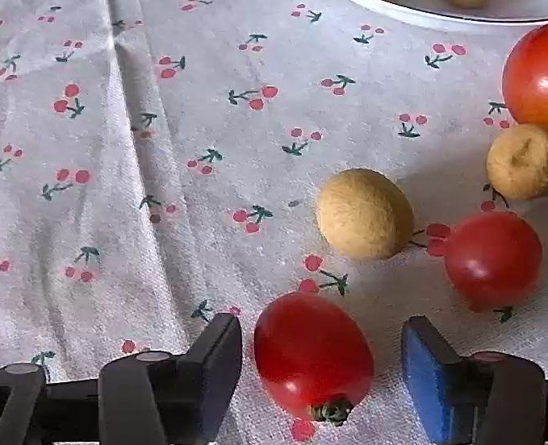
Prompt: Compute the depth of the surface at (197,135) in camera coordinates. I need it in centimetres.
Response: 22.2 centimetres

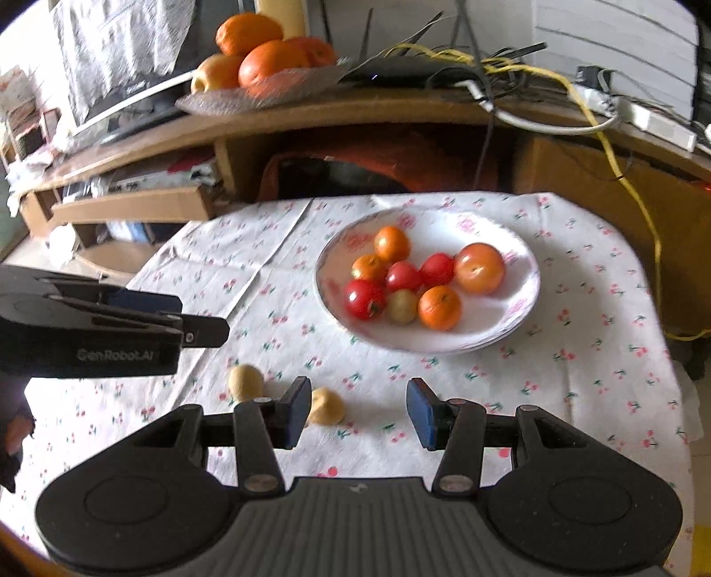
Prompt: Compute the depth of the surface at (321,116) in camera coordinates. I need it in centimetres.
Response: 32.4 centimetres

